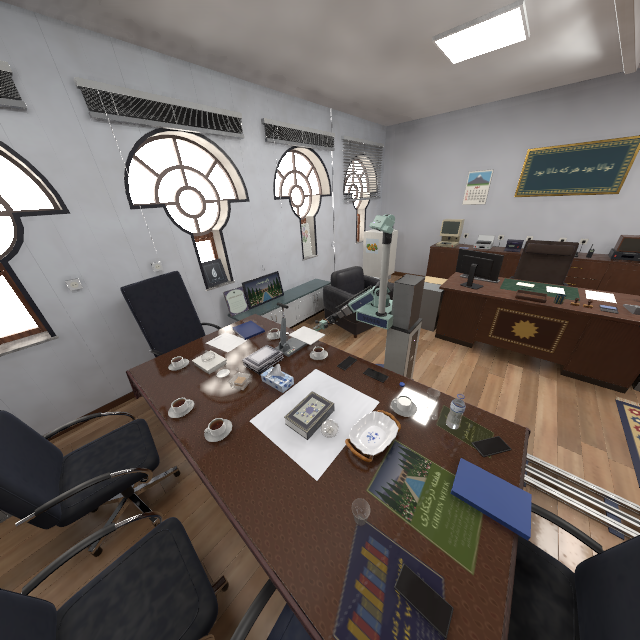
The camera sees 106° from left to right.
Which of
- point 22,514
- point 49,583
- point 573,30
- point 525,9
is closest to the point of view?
point 22,514

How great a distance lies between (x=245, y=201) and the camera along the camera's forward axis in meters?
2.971

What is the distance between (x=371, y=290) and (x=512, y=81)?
361.6 cm

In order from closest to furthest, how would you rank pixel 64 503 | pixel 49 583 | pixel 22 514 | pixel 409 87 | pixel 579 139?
pixel 22 514 → pixel 64 503 → pixel 49 583 → pixel 409 87 → pixel 579 139

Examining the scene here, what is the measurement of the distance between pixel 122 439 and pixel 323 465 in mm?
1408

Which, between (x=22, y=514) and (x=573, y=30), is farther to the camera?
(x=573, y=30)

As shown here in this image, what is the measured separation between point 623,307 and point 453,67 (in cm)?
300.4

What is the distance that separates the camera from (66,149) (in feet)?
5.908

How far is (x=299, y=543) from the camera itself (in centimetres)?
84.8

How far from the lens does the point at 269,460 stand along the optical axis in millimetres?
1122

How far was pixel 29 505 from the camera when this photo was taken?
107.4 centimetres

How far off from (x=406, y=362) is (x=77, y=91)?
3.229 meters

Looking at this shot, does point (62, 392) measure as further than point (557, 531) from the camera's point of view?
Yes

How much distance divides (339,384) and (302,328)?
0.751m

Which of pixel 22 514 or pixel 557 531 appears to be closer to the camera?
pixel 22 514

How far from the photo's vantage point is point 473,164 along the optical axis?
13.622 feet

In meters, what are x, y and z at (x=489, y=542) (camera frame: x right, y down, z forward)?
(0.586, 0.770, 0.824)

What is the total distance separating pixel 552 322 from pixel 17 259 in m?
4.708

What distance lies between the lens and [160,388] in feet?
5.243

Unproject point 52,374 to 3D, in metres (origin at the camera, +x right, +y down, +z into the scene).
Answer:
(-2.324, 0.474, 2.071)

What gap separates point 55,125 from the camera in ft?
5.687

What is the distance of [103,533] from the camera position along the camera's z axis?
3.296ft

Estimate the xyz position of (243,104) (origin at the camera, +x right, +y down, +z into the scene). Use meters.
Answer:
(-0.853, -2.403, 2.658)
